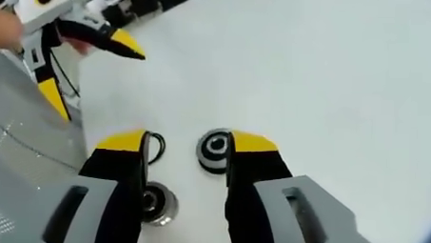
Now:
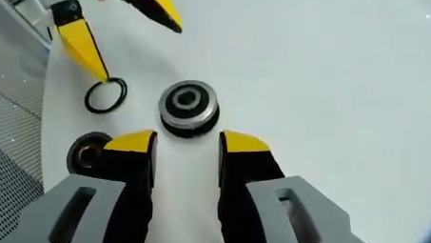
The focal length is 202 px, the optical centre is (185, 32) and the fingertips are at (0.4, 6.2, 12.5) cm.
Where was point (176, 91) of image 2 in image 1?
[209, 139]
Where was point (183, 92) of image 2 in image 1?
[214, 140]
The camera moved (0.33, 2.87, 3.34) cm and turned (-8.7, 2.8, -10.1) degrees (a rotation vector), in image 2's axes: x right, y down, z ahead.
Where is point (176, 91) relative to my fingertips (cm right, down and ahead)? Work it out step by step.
Match in image 1: (209, 139)
Lens distortion: too large to triangulate
Depth by eye ~ 14.5 cm
Right of the camera ~ -0.6 cm
Down from the camera ~ 4.4 cm
From the fingertips = (right, down, depth) - fingertips = (-0.6, 4.4, 14.5) - (0.4, 6.2, 12.5) = (-1.0, -1.8, 2.0) cm
Between the fingers? no
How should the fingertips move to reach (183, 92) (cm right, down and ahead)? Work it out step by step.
Match in image 1: (214, 140)
Lens distortion: too large to triangulate
Depth by eye ~ 14.1 cm
Right of the camera ~ -0.1 cm
Down from the camera ~ 4.4 cm
From the fingertips = (right, down, depth) - fingertips = (-0.1, 4.4, 14.1) - (0.4, 6.2, 12.5) = (-0.5, -1.8, 1.6) cm
Between the fingers? no
